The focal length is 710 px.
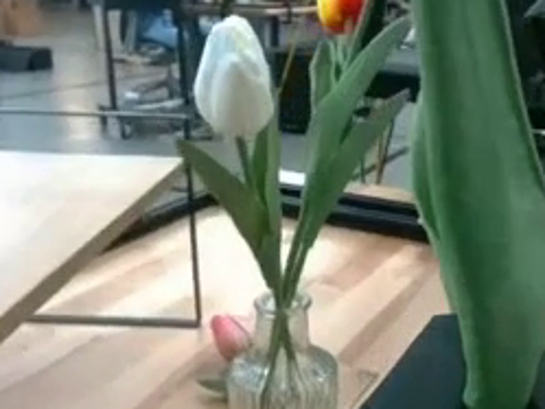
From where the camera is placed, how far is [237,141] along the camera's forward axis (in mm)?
314

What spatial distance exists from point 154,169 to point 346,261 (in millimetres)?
294

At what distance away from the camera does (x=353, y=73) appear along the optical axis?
1.217 feet

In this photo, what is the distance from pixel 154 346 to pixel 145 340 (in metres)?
0.012

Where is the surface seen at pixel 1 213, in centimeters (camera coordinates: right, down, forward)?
(-15.5, 0.6, 45.3)

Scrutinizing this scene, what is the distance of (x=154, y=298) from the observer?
682mm

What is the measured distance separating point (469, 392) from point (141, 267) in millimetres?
687

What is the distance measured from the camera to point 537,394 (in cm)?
7.4

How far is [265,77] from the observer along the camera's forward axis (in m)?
0.300

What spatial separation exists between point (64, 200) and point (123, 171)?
7.0 cm

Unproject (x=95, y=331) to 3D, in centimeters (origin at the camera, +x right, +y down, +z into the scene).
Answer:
(-14.2, 10.5, 62.0)

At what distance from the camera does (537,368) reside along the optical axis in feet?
0.257

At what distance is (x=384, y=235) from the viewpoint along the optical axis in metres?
0.861

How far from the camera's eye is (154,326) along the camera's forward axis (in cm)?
63.1

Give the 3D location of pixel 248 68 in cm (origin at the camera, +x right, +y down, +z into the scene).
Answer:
(-0.8, -5.4, 29.3)

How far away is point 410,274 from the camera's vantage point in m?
0.748

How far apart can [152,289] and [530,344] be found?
63.8 cm
